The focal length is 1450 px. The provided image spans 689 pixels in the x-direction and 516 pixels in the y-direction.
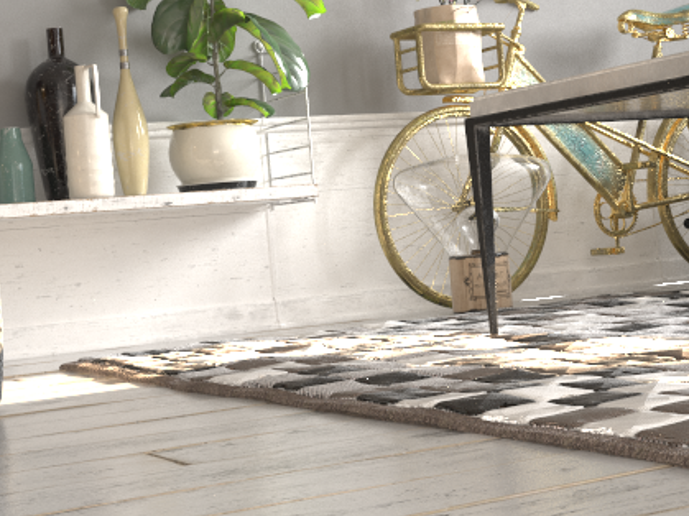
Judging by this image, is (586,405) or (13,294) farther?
(13,294)

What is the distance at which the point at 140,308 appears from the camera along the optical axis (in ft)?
12.9

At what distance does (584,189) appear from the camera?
4.66 m

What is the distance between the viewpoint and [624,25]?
14.7 ft

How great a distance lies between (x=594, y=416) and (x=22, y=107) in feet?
8.08

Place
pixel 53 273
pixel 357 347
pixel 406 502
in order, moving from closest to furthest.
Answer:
pixel 406 502, pixel 357 347, pixel 53 273

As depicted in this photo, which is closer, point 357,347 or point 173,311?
point 357,347

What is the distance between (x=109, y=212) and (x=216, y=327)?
19.1 inches

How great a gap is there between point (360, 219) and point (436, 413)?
2.41 meters

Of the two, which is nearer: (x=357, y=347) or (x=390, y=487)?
(x=390, y=487)

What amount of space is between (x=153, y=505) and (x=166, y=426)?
64cm

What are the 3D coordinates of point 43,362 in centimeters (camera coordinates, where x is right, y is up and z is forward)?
(-74, -26, 357)

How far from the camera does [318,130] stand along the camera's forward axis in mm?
4210

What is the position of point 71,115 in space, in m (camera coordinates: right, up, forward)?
(-0.67, 0.35, 3.58)

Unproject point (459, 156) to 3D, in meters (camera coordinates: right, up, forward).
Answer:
(0.31, 0.27, 3.87)

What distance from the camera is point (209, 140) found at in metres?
3.75

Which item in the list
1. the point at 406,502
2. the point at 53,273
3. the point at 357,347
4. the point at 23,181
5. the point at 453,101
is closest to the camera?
the point at 406,502

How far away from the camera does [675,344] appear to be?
253cm

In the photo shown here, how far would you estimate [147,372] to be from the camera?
2879mm

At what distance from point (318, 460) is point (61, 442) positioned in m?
0.50

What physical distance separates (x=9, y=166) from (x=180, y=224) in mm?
575

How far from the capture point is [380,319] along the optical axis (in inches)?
164

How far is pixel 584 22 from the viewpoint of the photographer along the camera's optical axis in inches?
184
